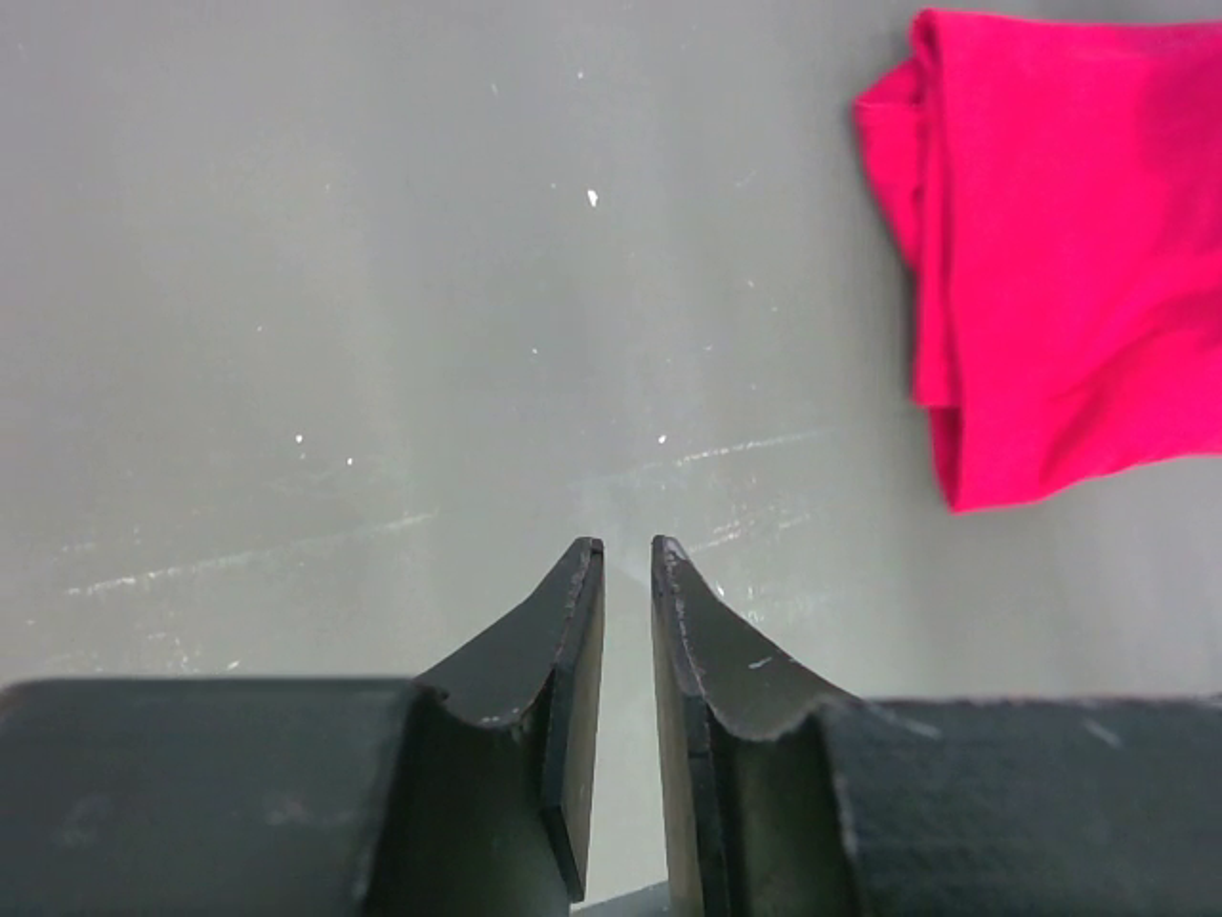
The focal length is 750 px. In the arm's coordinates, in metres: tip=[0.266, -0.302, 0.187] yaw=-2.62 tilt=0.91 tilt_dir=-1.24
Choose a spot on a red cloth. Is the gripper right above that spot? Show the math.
Red cloth: at (1041, 153)
Spot straight below the gripper: (536, 511)
Error right in the image: about 0.220 m
Error up in the image: about 0.156 m
Image right, in the arm's axes = (cos(yaw), sin(yaw)) = (cos(-2.62), sin(-2.62)) = (-0.867, -0.498)
Image up, in the arm's axes = (-sin(yaw), cos(yaw)) = (0.498, -0.867)
Move = error right * image right + error up * image up = 0.220 * (-0.867, -0.498) + 0.156 * (0.498, -0.867) = (-0.113, -0.245) m
New position = tip + move = (0.266, -0.302) + (-0.113, -0.245) = (0.153, -0.547) m
Distance to move = sqrt((-0.113)^2 + (-0.245)^2) = 0.270 m
Lined up (within 0.02 m)? 0.270 >= 0.02, so no
